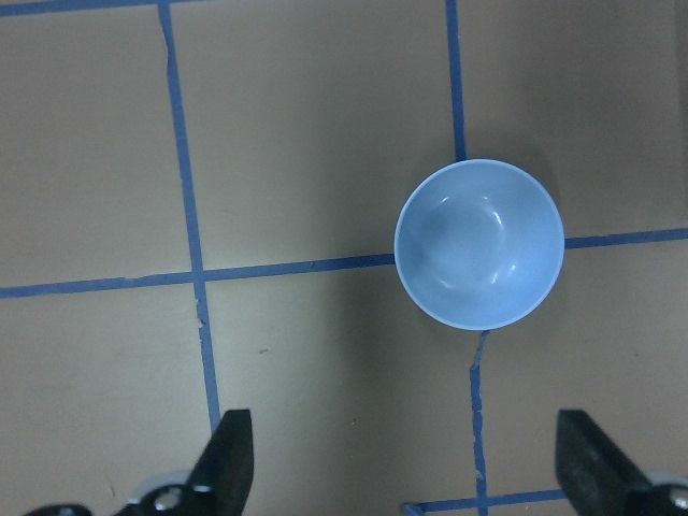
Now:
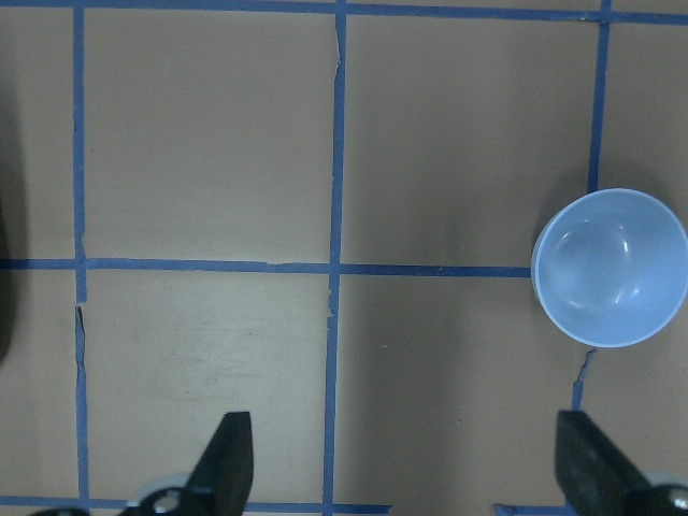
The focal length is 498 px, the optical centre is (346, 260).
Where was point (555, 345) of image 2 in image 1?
[442, 330]
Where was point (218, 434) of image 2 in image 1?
on the gripper
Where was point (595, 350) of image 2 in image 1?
[484, 331]
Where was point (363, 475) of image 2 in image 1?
[259, 488]
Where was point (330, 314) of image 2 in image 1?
[200, 325]
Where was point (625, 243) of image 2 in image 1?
[496, 216]
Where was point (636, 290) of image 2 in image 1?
[514, 264]
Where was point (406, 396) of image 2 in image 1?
[293, 401]
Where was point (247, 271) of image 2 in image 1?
[105, 289]
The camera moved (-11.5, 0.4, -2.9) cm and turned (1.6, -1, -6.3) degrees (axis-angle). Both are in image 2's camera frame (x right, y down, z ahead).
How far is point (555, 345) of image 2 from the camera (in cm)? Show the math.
In image 1: (442, 330)
Lens distortion: small
Corrected for the turn = (442, 330) rotated by (-1.6, 1, 6.3) degrees = (442, 355)
Shift in x = 442 - 555 = -113 px
Pixels from centre = 442 - 346 = 96 px
Depth = (focal length * move right - pixels from centre * move ahead) / shift = (498 * (-11.5) - 96 * (-2.9)) / (-113) = (-5727 - (-278.4)) / (-113) = -5448.6 / (-113) = 48.2 cm
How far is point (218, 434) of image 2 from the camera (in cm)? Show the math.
In image 1: it moves with the camera, so can't triangulate
Depth by eye ≈ 13.2 cm
